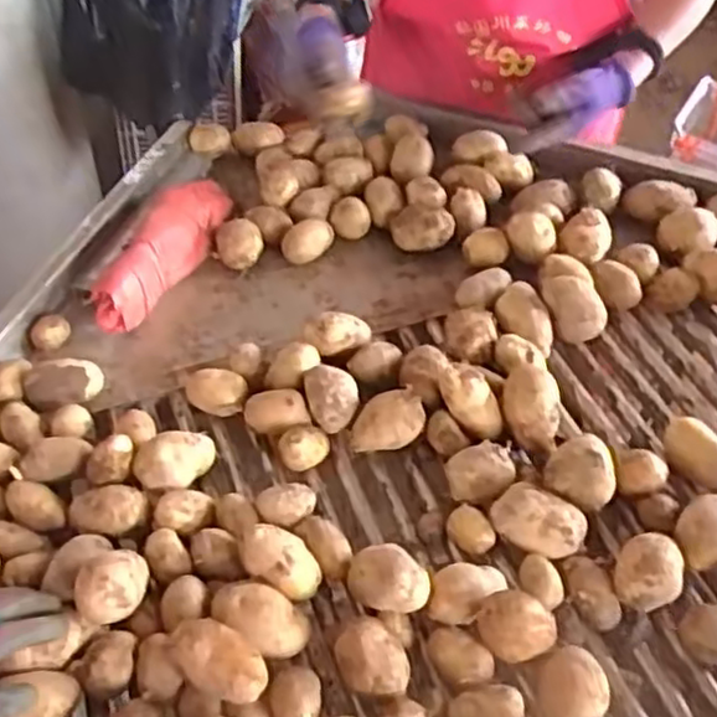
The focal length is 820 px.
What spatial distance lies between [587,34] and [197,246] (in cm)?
58.1

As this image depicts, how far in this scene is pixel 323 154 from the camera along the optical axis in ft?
3.710

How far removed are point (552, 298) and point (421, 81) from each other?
417 millimetres

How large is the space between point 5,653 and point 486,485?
16.84 inches

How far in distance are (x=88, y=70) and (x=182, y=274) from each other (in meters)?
1.064

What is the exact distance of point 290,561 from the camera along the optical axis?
0.690 meters

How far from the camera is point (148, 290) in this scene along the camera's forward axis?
3.100ft

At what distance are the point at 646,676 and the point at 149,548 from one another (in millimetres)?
434

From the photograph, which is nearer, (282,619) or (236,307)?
(282,619)

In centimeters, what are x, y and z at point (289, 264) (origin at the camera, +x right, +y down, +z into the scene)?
(-8.7, -11.8, 103.8)

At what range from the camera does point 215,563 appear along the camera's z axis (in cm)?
70.7

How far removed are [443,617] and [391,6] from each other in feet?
2.569

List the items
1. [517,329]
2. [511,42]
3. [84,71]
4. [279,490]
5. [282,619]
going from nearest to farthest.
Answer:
[282,619] → [279,490] → [517,329] → [511,42] → [84,71]

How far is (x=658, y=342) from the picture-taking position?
95.3 cm

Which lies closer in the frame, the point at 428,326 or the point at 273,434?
the point at 273,434

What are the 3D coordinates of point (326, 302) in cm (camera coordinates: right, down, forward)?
(-3.8, -6.7, 98.1)

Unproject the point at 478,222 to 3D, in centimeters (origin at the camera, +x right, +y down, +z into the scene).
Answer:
(14.9, -16.9, 103.2)

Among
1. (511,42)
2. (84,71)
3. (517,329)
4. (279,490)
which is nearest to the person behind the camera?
(279,490)

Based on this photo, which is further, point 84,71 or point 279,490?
point 84,71

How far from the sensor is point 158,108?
183.9 cm

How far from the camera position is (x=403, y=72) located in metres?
1.145

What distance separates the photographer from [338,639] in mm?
658

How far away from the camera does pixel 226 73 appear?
180.1 centimetres
